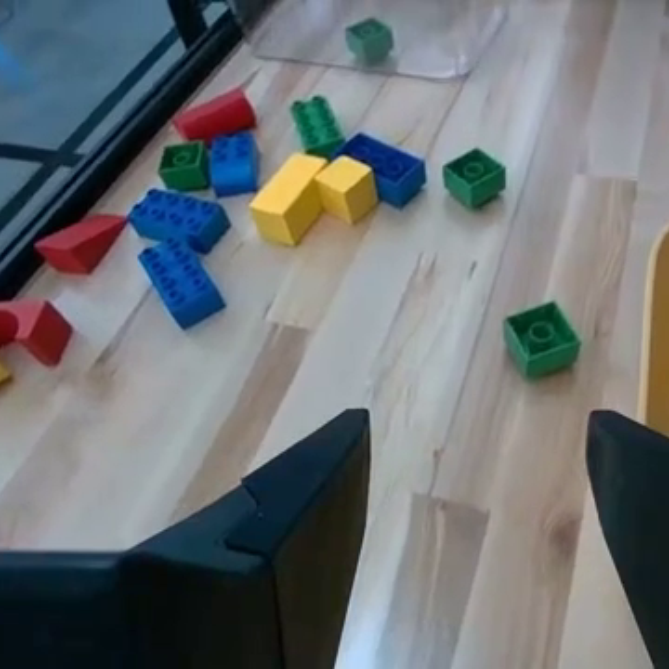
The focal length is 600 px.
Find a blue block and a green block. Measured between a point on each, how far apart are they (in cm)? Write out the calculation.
Blue block: at (186, 288), depth ≈ 37.8 cm
Green block: at (537, 331), depth ≈ 33.5 cm
Offset in the image plane ≈ 21.4 cm
Depth offset = 37.8 − 33.5 = 4.3 cm
Distance = √(offset in the image plane² + depth offset²) = √(21.4² + 4.3²) = 21.8 cm
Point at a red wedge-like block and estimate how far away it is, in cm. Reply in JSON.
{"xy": [75, 248], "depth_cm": 41.0}
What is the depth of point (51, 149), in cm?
203.4
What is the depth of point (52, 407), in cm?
35.7
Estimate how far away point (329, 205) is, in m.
0.424
